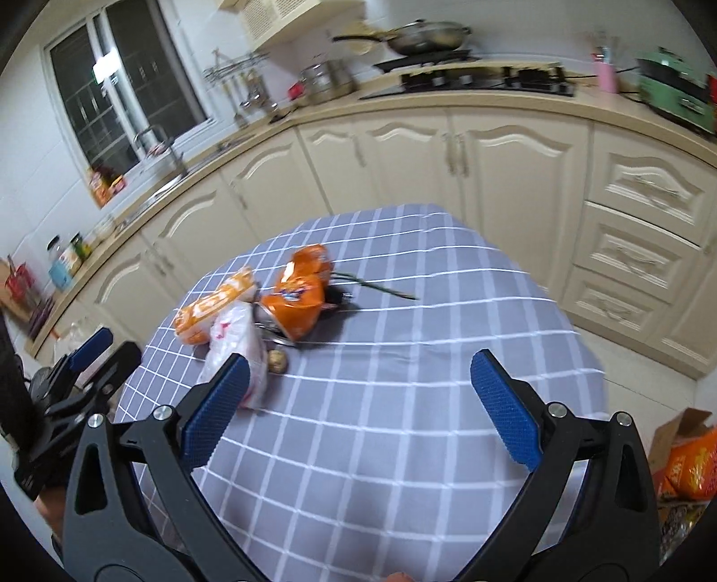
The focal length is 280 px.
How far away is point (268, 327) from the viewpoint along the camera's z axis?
25.2cm

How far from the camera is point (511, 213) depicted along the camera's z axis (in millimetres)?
748

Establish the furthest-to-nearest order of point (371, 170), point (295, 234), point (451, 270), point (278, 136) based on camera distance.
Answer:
point (278, 136)
point (371, 170)
point (295, 234)
point (451, 270)

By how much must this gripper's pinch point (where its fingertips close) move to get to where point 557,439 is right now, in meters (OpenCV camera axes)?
(0.055, 0.010, -0.076)

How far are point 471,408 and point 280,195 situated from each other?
4.249ft

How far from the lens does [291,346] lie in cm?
26.2

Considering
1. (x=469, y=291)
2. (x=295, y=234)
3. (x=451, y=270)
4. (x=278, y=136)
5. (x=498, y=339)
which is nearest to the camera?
(x=498, y=339)

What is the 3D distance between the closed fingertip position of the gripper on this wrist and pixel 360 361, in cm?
10.4

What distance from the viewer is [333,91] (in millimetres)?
1297

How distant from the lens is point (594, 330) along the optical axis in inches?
28.93

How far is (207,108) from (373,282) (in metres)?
1.793

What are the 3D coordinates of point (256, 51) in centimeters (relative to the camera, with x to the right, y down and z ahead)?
(-69.9, -152.4, 129.4)

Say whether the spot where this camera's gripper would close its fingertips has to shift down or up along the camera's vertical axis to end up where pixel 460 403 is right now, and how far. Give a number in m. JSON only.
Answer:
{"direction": "down", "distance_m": 0.054}

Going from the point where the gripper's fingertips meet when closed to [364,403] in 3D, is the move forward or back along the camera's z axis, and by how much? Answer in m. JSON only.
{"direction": "forward", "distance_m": 0.070}

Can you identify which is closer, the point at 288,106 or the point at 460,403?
the point at 460,403

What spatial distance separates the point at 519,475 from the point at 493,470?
19mm

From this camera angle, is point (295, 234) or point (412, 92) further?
point (412, 92)

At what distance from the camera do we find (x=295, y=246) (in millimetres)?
394

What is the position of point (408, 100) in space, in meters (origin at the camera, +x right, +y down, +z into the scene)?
(0.149, -0.546, 0.717)

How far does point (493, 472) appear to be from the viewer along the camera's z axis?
0.130 m

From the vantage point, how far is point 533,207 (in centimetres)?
67.8

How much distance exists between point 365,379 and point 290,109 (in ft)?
6.360

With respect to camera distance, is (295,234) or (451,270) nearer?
(451,270)

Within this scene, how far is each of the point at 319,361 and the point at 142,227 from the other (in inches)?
42.55

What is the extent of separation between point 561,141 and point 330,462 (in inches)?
30.20

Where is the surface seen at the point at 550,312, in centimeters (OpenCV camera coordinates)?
(16.5, 3.0, 19.8)

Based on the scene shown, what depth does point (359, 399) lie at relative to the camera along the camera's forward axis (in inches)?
8.00
